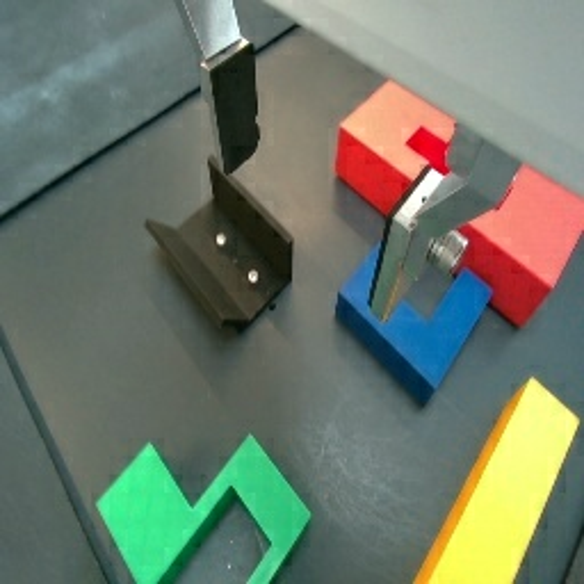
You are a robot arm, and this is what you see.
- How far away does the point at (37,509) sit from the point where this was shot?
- Depth: 24.9 centimeters.
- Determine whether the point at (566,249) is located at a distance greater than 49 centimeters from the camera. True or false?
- False.
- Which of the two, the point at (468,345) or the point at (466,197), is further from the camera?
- The point at (468,345) is more distant.
